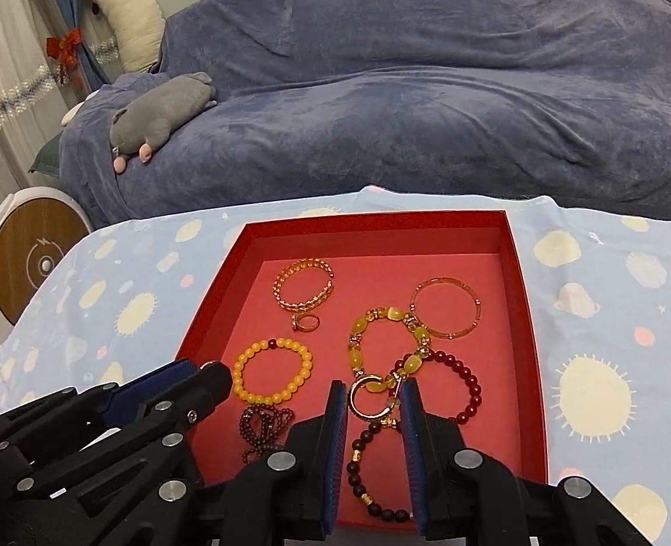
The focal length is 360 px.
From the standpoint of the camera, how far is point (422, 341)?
249 mm

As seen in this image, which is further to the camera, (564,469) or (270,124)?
(270,124)

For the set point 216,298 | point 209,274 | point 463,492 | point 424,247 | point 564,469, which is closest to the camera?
point 463,492

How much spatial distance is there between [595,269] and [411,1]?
1082 millimetres

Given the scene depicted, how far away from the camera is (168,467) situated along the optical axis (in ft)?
0.257

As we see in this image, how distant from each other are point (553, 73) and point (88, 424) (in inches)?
47.55

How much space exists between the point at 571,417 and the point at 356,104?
82.7cm

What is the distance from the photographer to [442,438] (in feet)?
0.276

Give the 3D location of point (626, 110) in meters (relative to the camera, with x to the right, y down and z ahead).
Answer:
(0.684, -0.423, 0.592)

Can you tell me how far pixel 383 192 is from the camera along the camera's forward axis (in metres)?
0.414

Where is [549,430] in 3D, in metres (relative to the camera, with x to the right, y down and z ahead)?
(0.134, 0.098, 0.181)

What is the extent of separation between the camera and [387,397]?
0.764 feet

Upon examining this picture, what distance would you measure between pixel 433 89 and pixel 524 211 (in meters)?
0.592

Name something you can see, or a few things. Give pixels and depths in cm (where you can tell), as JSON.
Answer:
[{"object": "spotted blue tabletop", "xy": [662, 355], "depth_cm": 18.5}, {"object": "beaded bracelets", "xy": [273, 371]}]

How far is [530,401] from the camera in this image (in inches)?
6.88

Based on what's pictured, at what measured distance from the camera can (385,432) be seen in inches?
8.46

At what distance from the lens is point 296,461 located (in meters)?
0.077

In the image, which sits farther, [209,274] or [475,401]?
[209,274]
